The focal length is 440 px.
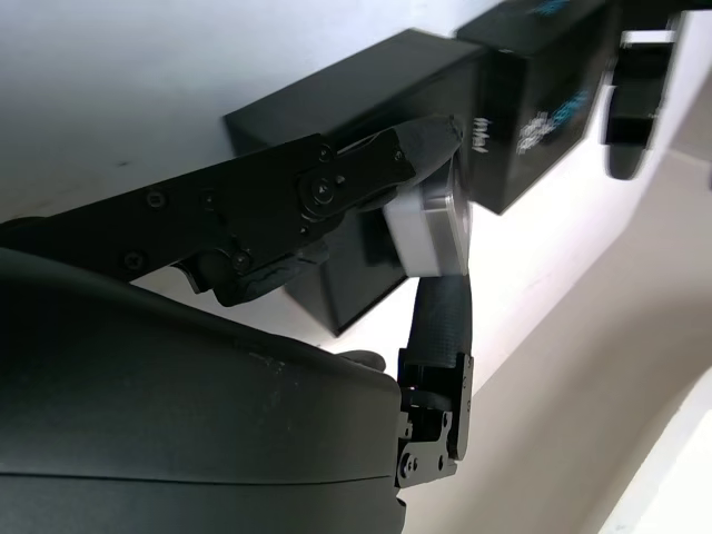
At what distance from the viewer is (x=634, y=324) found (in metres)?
0.743

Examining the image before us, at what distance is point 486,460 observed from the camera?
640 mm

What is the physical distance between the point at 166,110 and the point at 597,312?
2.618ft

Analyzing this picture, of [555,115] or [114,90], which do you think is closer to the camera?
[114,90]

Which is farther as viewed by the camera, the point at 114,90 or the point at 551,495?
the point at 551,495

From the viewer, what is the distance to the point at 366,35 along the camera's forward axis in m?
0.161

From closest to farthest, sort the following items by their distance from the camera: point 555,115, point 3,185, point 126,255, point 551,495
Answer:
point 126,255 → point 3,185 → point 555,115 → point 551,495

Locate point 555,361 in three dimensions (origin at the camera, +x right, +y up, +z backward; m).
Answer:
(0.312, -0.153, -0.716)

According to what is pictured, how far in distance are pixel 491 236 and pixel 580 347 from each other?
1.556ft

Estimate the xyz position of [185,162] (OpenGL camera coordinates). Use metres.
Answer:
(-0.057, 0.033, -0.137)

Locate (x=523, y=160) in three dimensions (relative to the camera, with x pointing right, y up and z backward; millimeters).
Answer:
(83, 57, -230)

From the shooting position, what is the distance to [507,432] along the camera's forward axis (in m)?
0.660

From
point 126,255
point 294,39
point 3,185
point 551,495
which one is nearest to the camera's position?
point 126,255

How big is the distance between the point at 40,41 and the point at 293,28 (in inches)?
2.73

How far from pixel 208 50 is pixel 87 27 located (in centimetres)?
3.1

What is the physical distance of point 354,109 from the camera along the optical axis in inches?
5.35

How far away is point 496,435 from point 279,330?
1.796 feet

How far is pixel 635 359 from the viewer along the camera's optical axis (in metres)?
0.705

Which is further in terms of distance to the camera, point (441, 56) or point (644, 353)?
point (644, 353)

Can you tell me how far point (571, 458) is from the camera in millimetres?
623

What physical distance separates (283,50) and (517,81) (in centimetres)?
10.5

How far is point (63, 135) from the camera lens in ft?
0.360

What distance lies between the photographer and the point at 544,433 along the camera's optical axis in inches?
25.66
